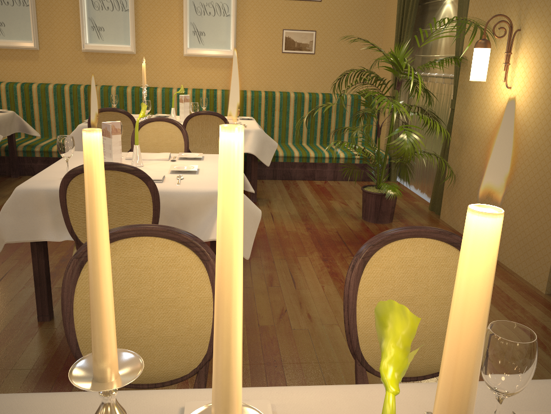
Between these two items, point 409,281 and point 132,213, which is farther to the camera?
point 132,213

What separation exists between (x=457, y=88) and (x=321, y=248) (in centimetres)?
203

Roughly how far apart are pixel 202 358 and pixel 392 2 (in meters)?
5.96

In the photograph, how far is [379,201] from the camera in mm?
4563

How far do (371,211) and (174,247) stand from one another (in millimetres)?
3451

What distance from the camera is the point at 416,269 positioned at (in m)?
1.44

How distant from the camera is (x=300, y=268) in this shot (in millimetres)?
3545

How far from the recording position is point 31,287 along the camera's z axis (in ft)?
10.1

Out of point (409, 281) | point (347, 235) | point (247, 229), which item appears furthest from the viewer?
point (347, 235)

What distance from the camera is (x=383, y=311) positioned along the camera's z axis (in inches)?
23.9

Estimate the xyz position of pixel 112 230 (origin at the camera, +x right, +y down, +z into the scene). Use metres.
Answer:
(-0.44, 0.06, 1.35)

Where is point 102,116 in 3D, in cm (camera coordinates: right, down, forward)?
(-154, -80, 444)

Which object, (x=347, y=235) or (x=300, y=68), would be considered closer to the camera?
(x=347, y=235)

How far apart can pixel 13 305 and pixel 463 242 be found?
3.11 meters

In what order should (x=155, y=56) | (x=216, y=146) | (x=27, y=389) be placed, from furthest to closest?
1. (x=155, y=56)
2. (x=216, y=146)
3. (x=27, y=389)

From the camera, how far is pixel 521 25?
11.8 feet

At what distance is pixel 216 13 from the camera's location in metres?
6.40

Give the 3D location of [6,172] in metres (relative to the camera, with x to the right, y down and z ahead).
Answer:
(-3.14, -0.40, 5.81)

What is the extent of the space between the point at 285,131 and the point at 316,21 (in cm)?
147

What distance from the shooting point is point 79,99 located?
247 inches

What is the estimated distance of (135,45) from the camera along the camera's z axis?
20.8 feet

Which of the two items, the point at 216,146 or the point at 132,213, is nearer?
the point at 132,213

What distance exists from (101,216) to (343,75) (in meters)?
4.62
